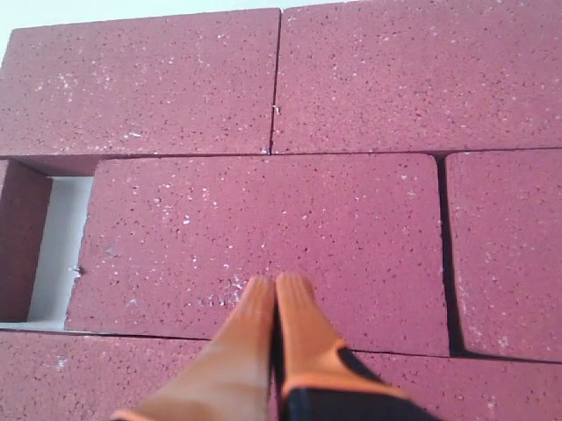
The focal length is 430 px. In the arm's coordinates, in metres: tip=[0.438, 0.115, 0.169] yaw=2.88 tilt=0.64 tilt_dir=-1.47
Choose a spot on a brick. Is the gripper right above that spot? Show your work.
Brick: pixel (504, 193)
Spot straight below the gripper: (334, 303)
Offset right in the picture ≈ 0.098 m
Offset up in the picture ≈ 0.063 m
Picture right, in the arm's axes = (cos(yaw), sin(yaw)) = (cos(2.88), sin(2.88)) = (-0.966, 0.259)
Picture up, in the arm's axes = (-sin(yaw), cos(yaw)) = (-0.259, -0.966)
Move = offset right × picture right + offset up × picture up = 0.098 × (-0.966, 0.259) + 0.063 × (-0.259, -0.966) = (-0.111, -0.035) m
Goal = tip + move = (0.438, 0.115) + (-0.111, -0.035) = (0.327, 0.080) m
Distance to move = √((-0.111)² + (-0.035)²) = 0.116 m
Lined up (within 0.02 m)? 0.116 ≥ 0.02, so no
